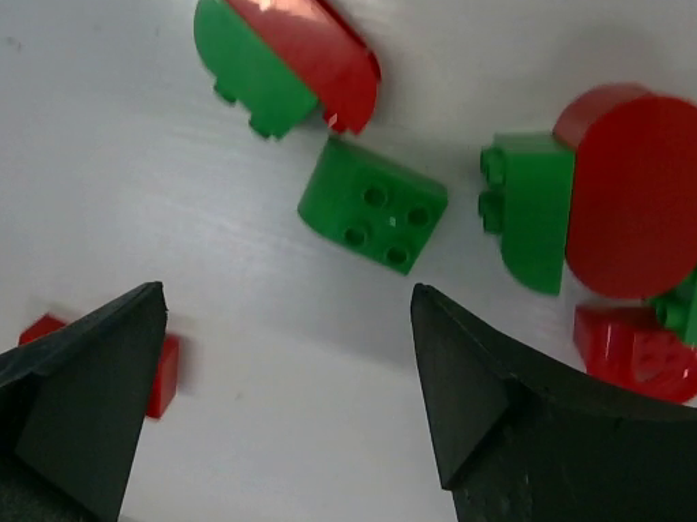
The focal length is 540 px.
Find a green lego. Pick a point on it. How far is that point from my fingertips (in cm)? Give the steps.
Where the fingertips would meet: at (285, 298), depth ≈ 14.9 cm
Green lego: at (366, 202), depth ≈ 18.2 cm
Ahead = object depth − fingertip depth = 18.2 − 14.9 = 3.3 cm
Right of the fingertips ≈ 2.6 cm
Down from the fingertips ≈ -2.8 cm
Total distance = √(ahead² + right² + down²) = √(3.3² + 2.6² + (-2.8)²) = 5.0 cm
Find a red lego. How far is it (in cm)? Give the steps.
Position in the image: (281, 7)
Edge pixels: (281, 58), (335, 12)
Apparent size = √((335 − 281)² + (58 − 12)²) = 71 px
Physical size ≈ 2.0 cm
Distance = focal length × physical size ÷ apparent size = 540 × 2.0 ÷ 71 = 15.2 cm
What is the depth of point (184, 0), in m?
0.19
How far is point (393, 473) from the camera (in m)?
0.25
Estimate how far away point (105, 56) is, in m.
0.20
